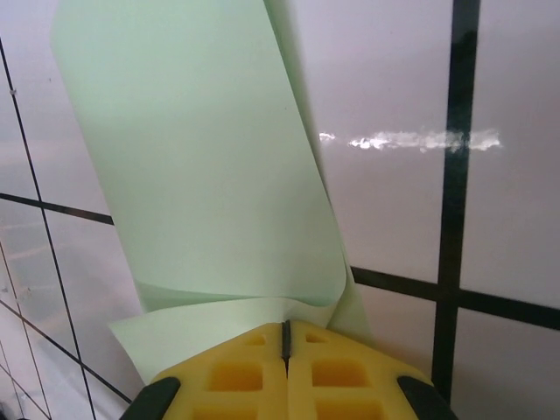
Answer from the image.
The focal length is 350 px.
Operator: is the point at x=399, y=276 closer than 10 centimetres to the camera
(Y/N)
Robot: Y.
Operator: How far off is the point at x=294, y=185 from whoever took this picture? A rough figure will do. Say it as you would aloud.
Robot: Eight centimetres.
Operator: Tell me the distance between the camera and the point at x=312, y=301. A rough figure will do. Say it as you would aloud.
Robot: Nine centimetres.
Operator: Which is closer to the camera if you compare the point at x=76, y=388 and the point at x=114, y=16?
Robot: The point at x=114, y=16.
